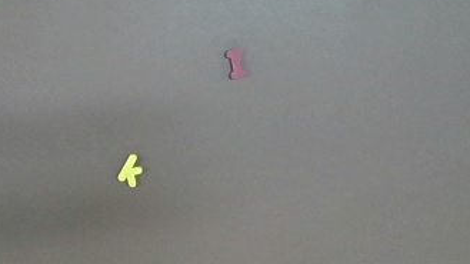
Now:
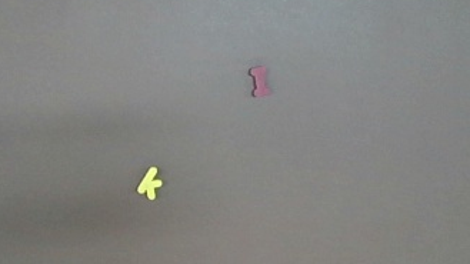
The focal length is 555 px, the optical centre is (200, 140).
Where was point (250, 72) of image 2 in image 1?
[226, 54]
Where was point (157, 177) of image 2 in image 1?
[137, 164]
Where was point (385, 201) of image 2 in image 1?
[368, 180]
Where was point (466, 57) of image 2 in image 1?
[445, 31]
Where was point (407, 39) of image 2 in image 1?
[384, 14]
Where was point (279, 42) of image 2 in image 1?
[254, 22]
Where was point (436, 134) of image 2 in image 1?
[417, 110]
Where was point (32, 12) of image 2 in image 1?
[2, 2]
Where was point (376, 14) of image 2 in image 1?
out of view
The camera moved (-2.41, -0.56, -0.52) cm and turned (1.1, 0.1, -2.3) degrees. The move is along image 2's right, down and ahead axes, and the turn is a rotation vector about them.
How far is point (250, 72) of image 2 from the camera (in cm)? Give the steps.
In image 1: (226, 54)
Lens distortion: small
Corrected for the turn = (226, 54) rotated by (-1.1, -0.1, 2.3) degrees = (228, 66)
Disparity in x = 228 - 250 = -22 px
Pixels from centre = 228 - 200 = 28 px
Depth = (focal length * move right - pixels from centre * move ahead) / disparity = (555 * (-2.41) - 28 * (-0.52)) / (-22) = (-1337.55 - (-14.56)) / (-22) = -1322.99 / (-22) = 60.1 cm
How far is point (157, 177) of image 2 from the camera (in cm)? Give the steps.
In image 1: (137, 164)
Lens distortion: small
Corrected for the turn = (137, 164) rotated by (-1.1, -0.1, 2.3) degrees = (135, 172)
Disparity in x = 135 - 157 = -22 px
Pixels from centre = 135 - 200 = -65 px
Depth = (focal length * move right - pixels from centre * move ahead) / disparity = (555 * (-2.41) - (-65) * (-0.52)) / (-22) = (-1337.55 - 33.8) / (-22) = -1371.35 / (-22) = 62.3 cm
